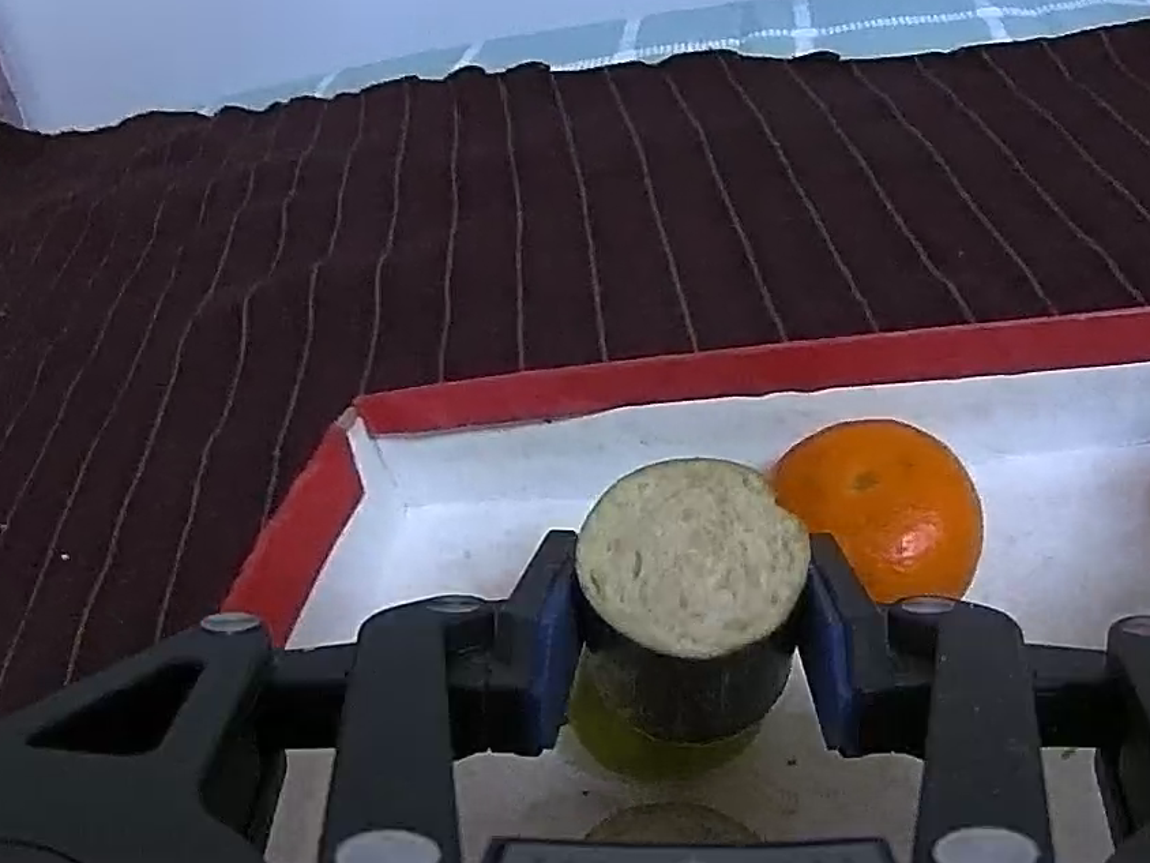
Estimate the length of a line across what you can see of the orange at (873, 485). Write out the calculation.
True span: about 4.1 cm
Edges: (820, 430), (969, 584)
Span in pixels = sqrt((969 - 820)^2 + (584 - 430)^2) = 214 px
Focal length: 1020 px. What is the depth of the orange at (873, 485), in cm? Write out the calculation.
Distance from the camera = focal length * true span / span in pixels = 1020 * 4.1 / 214 = 19.5 cm
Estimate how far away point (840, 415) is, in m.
0.217
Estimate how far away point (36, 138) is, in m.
0.560
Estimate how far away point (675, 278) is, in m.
0.311
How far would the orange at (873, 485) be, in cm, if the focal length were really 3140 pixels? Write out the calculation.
Distance from the camera = focal length * true span / span in pixels = 3140 * 4.1 / 214 = 60.2 cm
